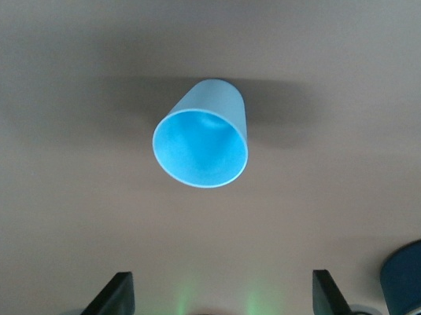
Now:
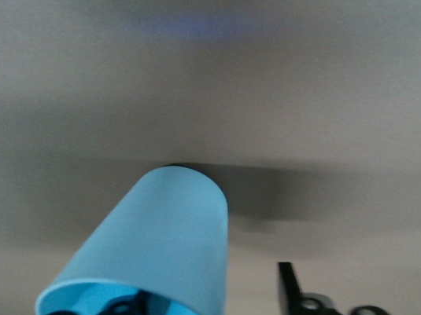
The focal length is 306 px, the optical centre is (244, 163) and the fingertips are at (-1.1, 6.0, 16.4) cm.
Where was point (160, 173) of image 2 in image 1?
[205, 82]
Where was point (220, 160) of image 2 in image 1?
[240, 75]
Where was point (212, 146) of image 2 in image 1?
[235, 65]
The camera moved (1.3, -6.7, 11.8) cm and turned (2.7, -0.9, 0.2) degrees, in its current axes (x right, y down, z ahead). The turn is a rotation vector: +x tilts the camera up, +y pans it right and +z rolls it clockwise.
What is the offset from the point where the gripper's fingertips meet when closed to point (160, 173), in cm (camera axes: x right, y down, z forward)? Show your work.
Match in image 1: (205, 82)
Lens distortion: small
Corrected for the turn = (205, 82) rotated by (-2.7, 0.9, -0.2) degrees = (210, 98)
Shift in y = 98 − 173 = -75 px
Pixels from centre = 98 − 163 = -65 px
Depth = (focal length × move down − pixels from centre × move ahead) / shift = (306 × (-6.7) − (-65) × 11.8) / (-75) = (-2050.2 − (-767)) / (-75) = -1283.2 / (-75) = 17.1 cm
Right of the camera = (x − centre x) × depth / focal length = (160 − 244) × 17.1 / 306 = -4.7 cm
Down from the camera = (y − centre y) × depth / focal length = (173 − 163) × 17.1 / 306 = 0.6 cm
From the fingertips = (right, down, depth) − fingertips = (-4.7, 0.6, 17.1) − (-1.1, 6.0, 16.4) = (-3.6, -5.4, 0.7) cm
Between the fingers? no
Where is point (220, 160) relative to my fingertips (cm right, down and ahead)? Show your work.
Match in image 1: (240, 75)
Lens distortion: small
Corrected for the turn = (240, 75) rotated by (-2.7, 0.9, -0.2) degrees = (245, 90)
Shift in y = 90 − 160 = -70 px
Pixels from centre = 90 − 163 = -73 px
Depth = (focal length × move down − pixels from centre × move ahead) / shift = (306 × (-6.7) − (-73) × 11.8) / (-70) = (-2050.2 − (-861.4)) / (-70) = -1188.8 / (-70) = 17.0 cm
Right of the camera = (x − centre x) × depth / focal length = (220 − 244) × 17.0 / 306 = -1.3 cm
Down from the camera = (y − centre y) × depth / focal length = (160 − 163) × 17.0 / 306 = -0.2 cm
From the fingertips = (right, down, depth) − fingertips = (-1.3, -0.2, 17.0) − (-1.1, 6.0, 16.4) = (-0.2, -6.2, 0.6) cm
Between the fingers? no
